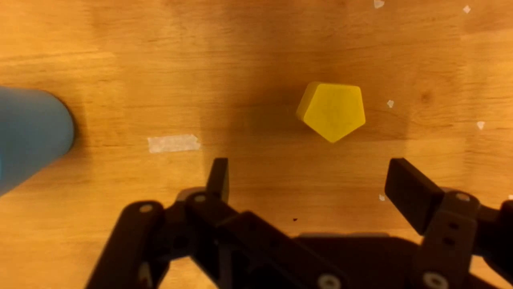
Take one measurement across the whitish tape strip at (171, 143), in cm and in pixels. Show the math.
Actual size ≈ 4.4 cm
Opposite edges: (148, 145), (199, 141)
Apparent size = √((199 − 148)² + (145 − 141)²) = 51 px
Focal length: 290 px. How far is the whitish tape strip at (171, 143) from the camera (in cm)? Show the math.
Depth = focal length × actual size / apparent size = 290 × 4.4 / 51 = 25.0 cm
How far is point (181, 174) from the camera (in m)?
0.25
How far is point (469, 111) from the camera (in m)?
0.24
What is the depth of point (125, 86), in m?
0.24
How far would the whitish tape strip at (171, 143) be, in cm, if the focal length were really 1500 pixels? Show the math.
Depth = focal length × actual size / apparent size = 1500 × 4.4 / 51 = 129.4 cm
